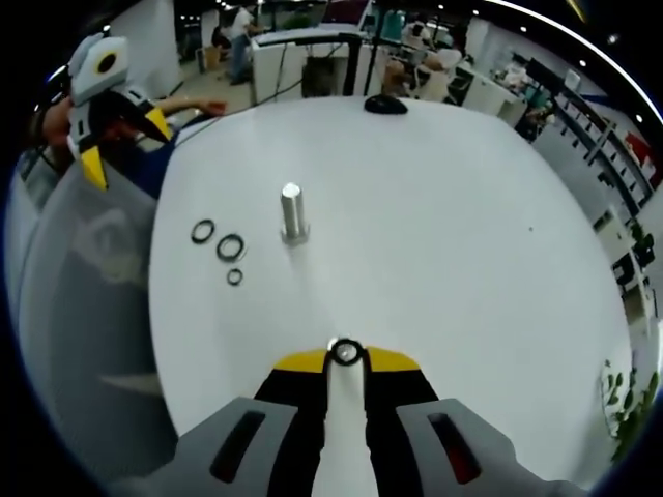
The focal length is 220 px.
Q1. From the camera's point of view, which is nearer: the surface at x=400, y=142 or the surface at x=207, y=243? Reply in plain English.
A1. The nearer to the camera, of the surface at x=400, y=142 and the surface at x=207, y=243, is the surface at x=207, y=243.

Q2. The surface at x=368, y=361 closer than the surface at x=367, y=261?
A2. yes

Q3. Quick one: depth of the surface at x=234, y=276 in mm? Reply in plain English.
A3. Along the camera's viewing axis, the surface at x=234, y=276 is 206 millimeters out.

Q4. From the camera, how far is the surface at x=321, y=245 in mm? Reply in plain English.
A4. In camera coordinates, the surface at x=321, y=245 has a depth of 233 millimeters.

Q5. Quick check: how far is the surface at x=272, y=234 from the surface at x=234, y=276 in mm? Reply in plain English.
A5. The vector from the surface at x=272, y=234 to the surface at x=234, y=276 has a length of 63 millimeters.

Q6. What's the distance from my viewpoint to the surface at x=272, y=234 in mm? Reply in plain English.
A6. In camera coordinates, the surface at x=272, y=234 has a depth of 234 millimeters.

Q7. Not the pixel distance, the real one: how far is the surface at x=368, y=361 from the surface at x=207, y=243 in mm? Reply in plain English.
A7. The direct distance between the surface at x=368, y=361 and the surface at x=207, y=243 works out to 219 millimeters.

